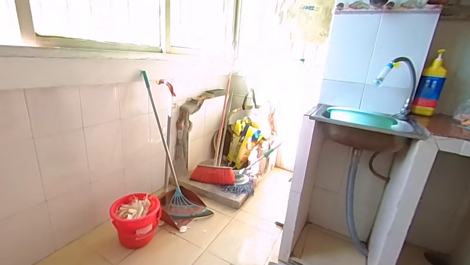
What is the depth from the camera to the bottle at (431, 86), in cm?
105.2
